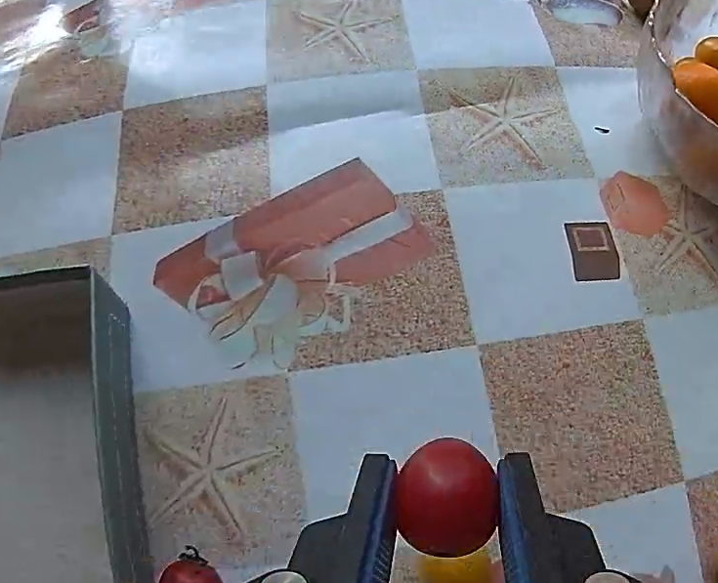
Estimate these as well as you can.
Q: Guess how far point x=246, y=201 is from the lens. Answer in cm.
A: 23.1 centimetres.
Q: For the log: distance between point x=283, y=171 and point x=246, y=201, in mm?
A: 19 millimetres.
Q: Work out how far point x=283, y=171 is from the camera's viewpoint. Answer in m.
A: 0.236 metres.
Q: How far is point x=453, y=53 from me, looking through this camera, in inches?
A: 10.2 inches.
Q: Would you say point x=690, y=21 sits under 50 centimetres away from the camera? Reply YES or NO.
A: YES.
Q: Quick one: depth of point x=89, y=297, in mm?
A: 193 millimetres.
